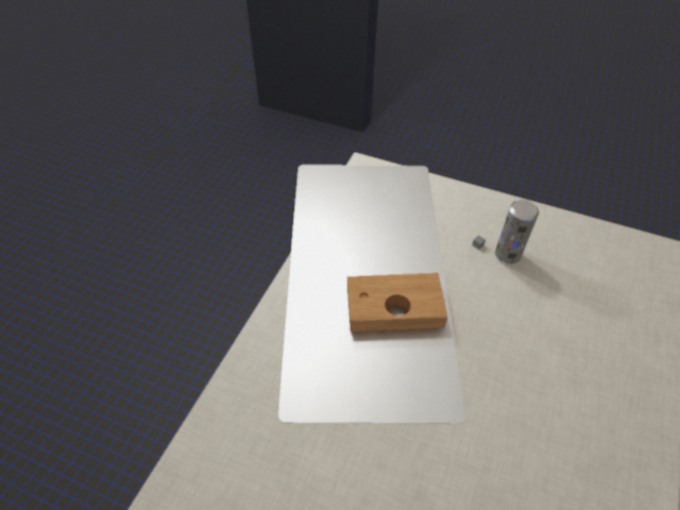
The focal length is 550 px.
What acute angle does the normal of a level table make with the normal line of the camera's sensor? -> around 40°
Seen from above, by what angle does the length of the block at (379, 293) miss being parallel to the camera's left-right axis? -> around 3°
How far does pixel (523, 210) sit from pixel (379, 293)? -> around 304 mm
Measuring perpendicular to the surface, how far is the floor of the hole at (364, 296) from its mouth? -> around 6 mm
